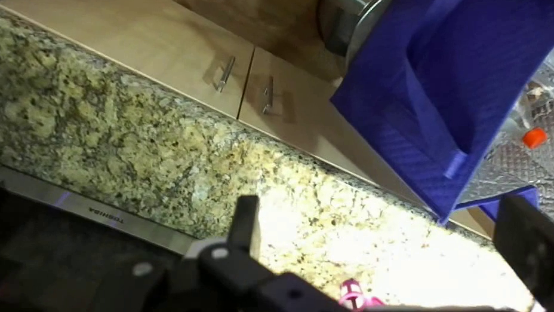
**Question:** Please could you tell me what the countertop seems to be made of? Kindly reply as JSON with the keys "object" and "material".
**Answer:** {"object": "countertop", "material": "speckled stone, probably granite"}

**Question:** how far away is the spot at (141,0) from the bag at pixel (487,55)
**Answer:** 0.898 m.

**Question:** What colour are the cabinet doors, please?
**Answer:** Light beige

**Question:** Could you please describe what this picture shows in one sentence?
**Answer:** A tilted view of a kitchen shows a speckled granite-like countertop above pale cabinets, with a blue bag on the right, a Toshiba appliance at the lower left, and dark gripper parts along the bottom.

